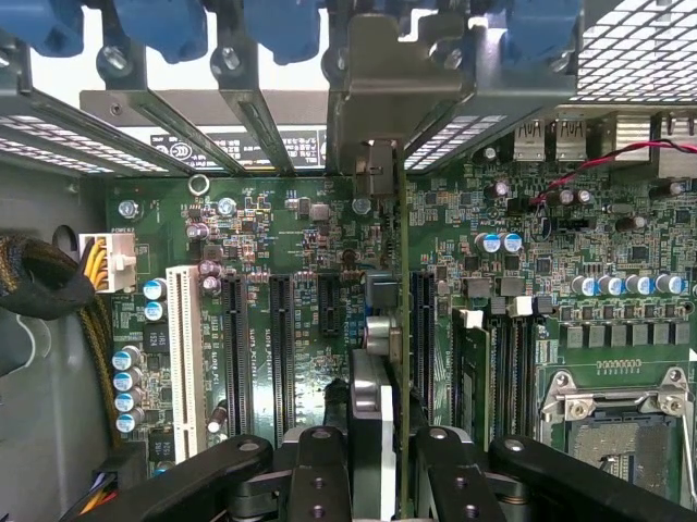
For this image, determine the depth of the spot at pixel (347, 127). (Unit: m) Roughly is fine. 0.11 metres
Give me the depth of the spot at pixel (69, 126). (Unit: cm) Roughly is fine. 10 centimetres
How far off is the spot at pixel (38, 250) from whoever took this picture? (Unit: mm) 139 millimetres
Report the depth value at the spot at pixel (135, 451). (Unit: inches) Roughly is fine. 7 inches
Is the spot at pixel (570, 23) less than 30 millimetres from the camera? No
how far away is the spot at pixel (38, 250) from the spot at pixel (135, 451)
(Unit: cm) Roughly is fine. 9 centimetres
